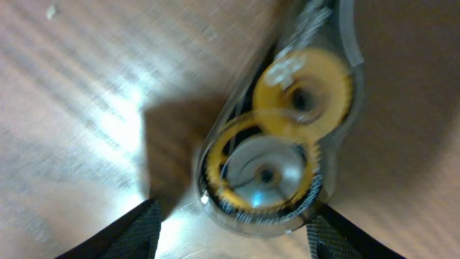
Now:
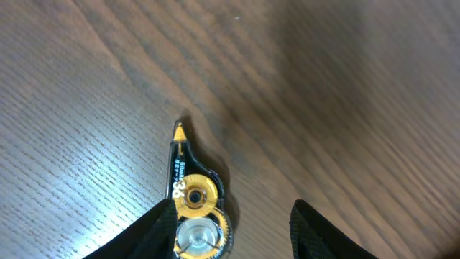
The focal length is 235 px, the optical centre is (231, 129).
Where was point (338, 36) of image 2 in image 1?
out of view
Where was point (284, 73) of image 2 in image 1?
out of view
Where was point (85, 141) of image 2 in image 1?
out of view
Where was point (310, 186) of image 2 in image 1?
out of view
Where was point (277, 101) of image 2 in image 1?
out of view
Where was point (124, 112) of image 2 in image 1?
out of view
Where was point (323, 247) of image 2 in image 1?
on the gripper
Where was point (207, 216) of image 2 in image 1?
moved
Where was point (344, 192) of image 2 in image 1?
out of view
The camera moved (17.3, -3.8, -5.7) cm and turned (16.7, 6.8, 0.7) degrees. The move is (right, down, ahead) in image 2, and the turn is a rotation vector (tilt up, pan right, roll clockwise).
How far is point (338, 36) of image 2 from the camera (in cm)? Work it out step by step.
Same point in image 1: out of view, so can't triangulate
Depth ≈ 17.2 cm
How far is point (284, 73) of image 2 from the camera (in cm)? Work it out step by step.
Same point in image 1: out of view, so can't triangulate
Depth ≈ 16.7 cm
